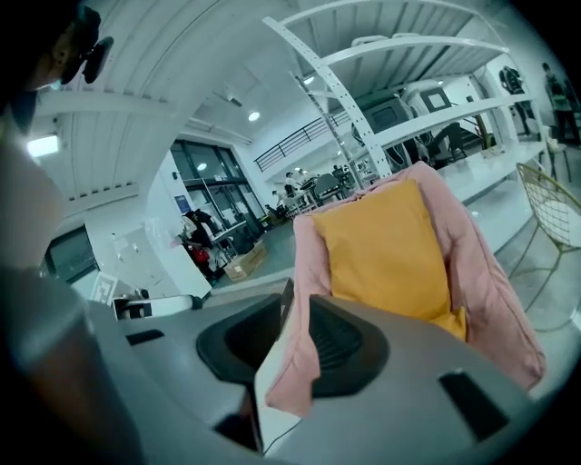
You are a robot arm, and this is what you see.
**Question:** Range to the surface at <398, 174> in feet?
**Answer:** ~1.5 feet

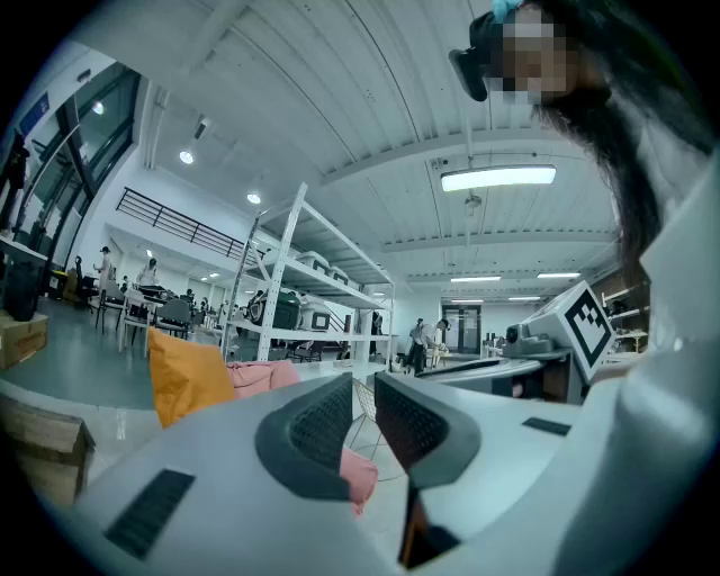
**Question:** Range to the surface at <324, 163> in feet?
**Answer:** ~5.5 feet

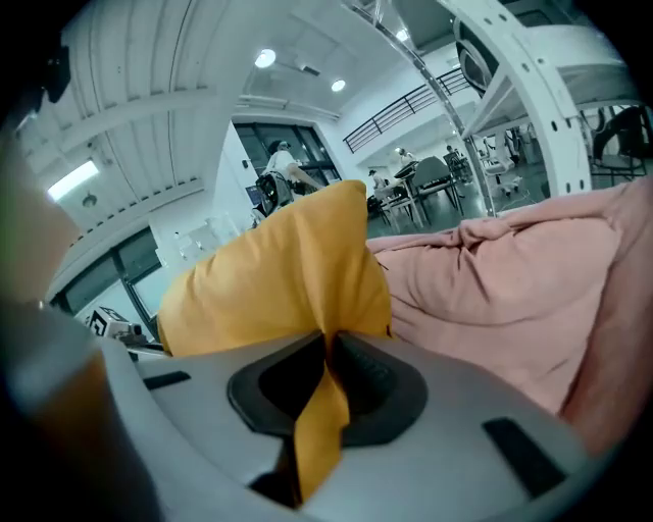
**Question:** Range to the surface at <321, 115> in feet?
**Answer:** ~15.4 feet

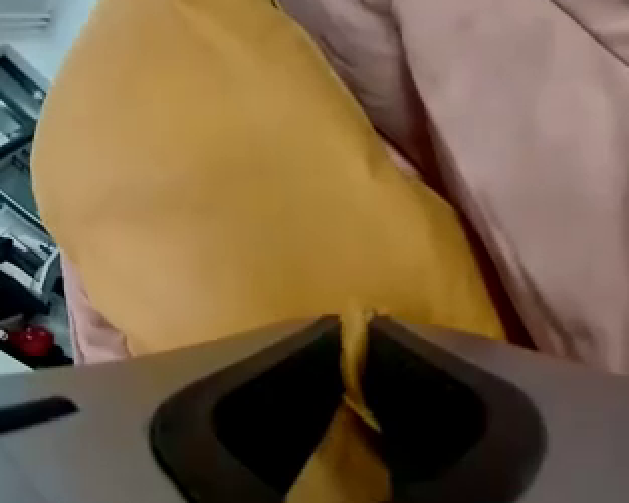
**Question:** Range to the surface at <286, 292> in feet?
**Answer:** ~0.6 feet

